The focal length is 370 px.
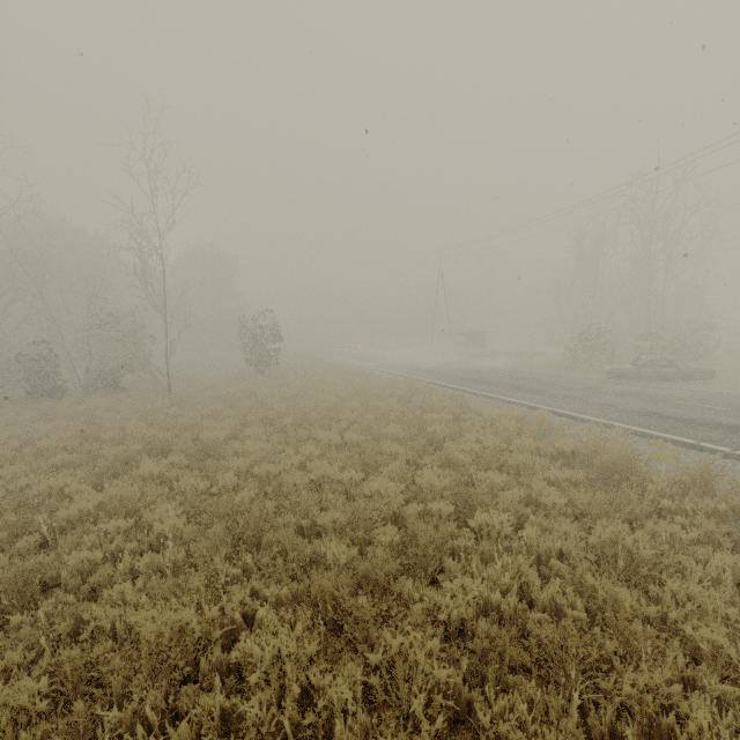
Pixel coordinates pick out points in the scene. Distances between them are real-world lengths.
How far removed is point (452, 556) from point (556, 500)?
2.17m

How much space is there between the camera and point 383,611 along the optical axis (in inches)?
161

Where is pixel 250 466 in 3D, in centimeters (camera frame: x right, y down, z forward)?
(-272, 220, 842)

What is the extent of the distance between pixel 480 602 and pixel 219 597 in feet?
10.3

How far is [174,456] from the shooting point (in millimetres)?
8547

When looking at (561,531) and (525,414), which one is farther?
(525,414)

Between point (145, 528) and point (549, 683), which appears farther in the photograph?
point (145, 528)

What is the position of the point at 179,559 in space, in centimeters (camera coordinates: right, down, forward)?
(-263, 262, 512)

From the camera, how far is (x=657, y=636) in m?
3.83

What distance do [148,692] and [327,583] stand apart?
177 cm

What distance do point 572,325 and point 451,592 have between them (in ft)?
85.2

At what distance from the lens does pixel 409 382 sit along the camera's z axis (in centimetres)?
1914

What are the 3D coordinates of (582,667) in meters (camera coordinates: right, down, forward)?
(1.85, 2.60, 3.23)

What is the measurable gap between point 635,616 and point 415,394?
12.6m

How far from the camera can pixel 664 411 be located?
11.2 metres

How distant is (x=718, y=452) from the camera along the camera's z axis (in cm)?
809

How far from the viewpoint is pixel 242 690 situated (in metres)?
3.33

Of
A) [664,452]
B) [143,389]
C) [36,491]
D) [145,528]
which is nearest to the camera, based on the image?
[145,528]

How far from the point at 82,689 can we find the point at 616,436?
11.3 m

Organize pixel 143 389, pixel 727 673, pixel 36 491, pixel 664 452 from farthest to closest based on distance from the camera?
pixel 143 389, pixel 664 452, pixel 36 491, pixel 727 673
